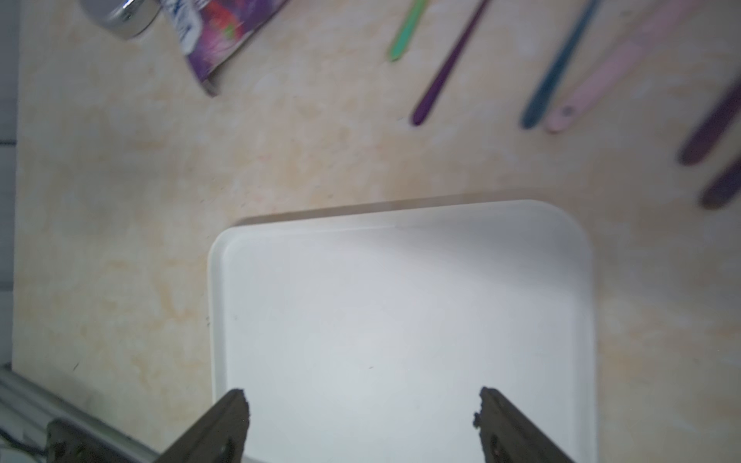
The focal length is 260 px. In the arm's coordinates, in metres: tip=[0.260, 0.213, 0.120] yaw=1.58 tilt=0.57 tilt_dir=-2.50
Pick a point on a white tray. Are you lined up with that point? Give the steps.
White tray: at (400, 281)
Where the gripper would land: (425, 309)
Error right in the image ~ -0.020 m
Error up in the image ~ 0.018 m
Image right, in the arm's axes = (cos(yaw), sin(yaw)) = (cos(1.58), sin(1.58)) = (-0.009, 1.000)
Image up, in the arm's axes = (-sin(yaw), cos(yaw)) = (-1.000, -0.009)
Move = error right * image right + error up * image up = -0.020 * (-0.009, 1.000) + 0.018 * (-1.000, -0.009) = (-0.018, -0.020) m
Goal = tip + move = (0.260, 0.213) + (-0.018, -0.020) = (0.242, 0.193) m
Length of the move = sqrt((-0.018)**2 + (-0.020)**2) = 0.027 m
Lined up (within 0.02 m)? 0.027 >= 0.02, so no
